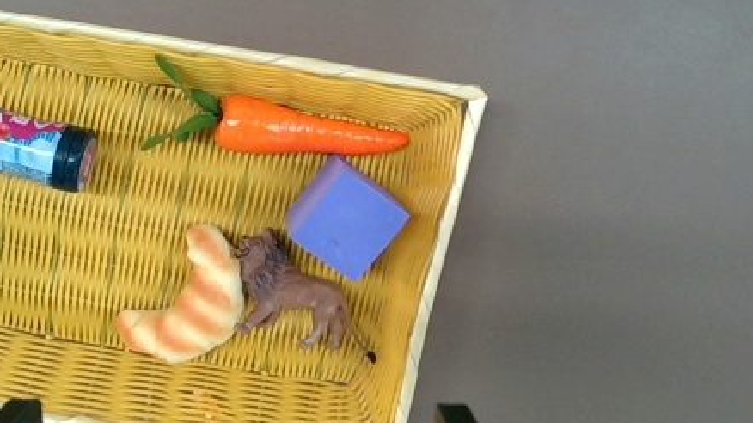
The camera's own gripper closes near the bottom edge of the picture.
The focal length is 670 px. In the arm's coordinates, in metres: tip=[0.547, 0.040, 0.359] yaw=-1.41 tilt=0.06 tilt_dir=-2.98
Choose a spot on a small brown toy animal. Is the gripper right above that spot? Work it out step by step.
Small brown toy animal: pixel (275, 284)
Where the gripper would land: (270, 174)
Offset right in the image ≈ 0.002 m
Offset up in the image ≈ -0.078 m
Image right, in the arm's axes = (cos(yaw), sin(yaw)) = (cos(-1.41), sin(-1.41)) = (0.160, -0.987)
Image up, in the arm's axes = (-sin(yaw), cos(yaw)) = (0.987, 0.160)
Move = offset right × image right + offset up × image up = 0.002 × (0.160, -0.987) + (-0.078) × (0.987, 0.160) = (-0.077, -0.014) m
Goal = tip + move = (0.547, 0.040) + (-0.077, -0.014) = (0.470, 0.026) m
Distance to move = √((-0.077)² + (-0.014)²) = 0.078 m
Lined up (within 0.02 m)? 0.078 ≥ 0.02, so no
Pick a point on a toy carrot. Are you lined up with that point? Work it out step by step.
Toy carrot: pixel (257, 126)
Where the gripper would land: (270, 174)
Offset right in the image ≈ -0.009 m
Offset up in the image ≈ 0.040 m
Image right, in the arm's axes = (cos(yaw), sin(yaw)) = (cos(-1.41), sin(-1.41)) = (0.160, -0.987)
Image up, in the arm's axes = (-sin(yaw), cos(yaw)) = (0.987, 0.160)
Move = offset right × image right + offset up × image up = -0.009 × (0.160, -0.987) + 0.040 × (0.987, 0.160) = (0.038, 0.015) m
Goal = tip + move = (0.547, 0.040) + (0.038, 0.015) = (0.585, 0.055) m
Distance to move = √(0.038² + 0.015²) = 0.041 m
Lined up (within 0.02 m)? 0.041 ≥ 0.02, so no
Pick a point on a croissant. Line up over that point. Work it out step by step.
Croissant: pixel (179, 332)
Where the gripper would land: (270, 174)
Offset right in the image ≈ -0.070 m
Offset up in the image ≈ -0.114 m
Image right, in the arm's axes = (cos(yaw), sin(yaw)) = (cos(-1.41), sin(-1.41)) = (0.160, -0.987)
Image up, in the arm's axes = (-sin(yaw), cos(yaw)) = (0.987, 0.160)
Move = offset right × image right + offset up × image up = -0.070 × (0.160, -0.987) + (-0.114) × (0.987, 0.160) = (-0.124, 0.051) m
Goal = tip + move = (0.547, 0.040) + (-0.124, 0.051) = (0.423, 0.091) m
Distance to move = √((-0.124)² + 0.051²) = 0.134 m
Already lined up (within 0.02 m)? 0.134 ≥ 0.02, so no
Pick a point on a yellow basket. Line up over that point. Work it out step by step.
Yellow basket: pixel (12, 272)
Where the gripper would land: (270, 174)
Offset right in the image ≈ -0.207 m
Offset up in the image ≈ -0.078 m
Image right, in the arm's axes = (cos(yaw), sin(yaw)) = (cos(-1.41), sin(-1.41)) = (0.160, -0.987)
Image up, in the arm's axes = (-sin(yaw), cos(yaw)) = (0.987, 0.160)
Move = offset right × image right + offset up × image up = -0.207 × (0.160, -0.987) + (-0.078) × (0.987, 0.160) = (-0.110, 0.192) m
Goal = tip + move = (0.547, 0.040) + (-0.110, 0.192) = (0.437, 0.232) m
Distance to move = √((-0.110)² + 0.192²) = 0.221 m
Already lined up (within 0.02 m)? 0.221 ≥ 0.02, so no
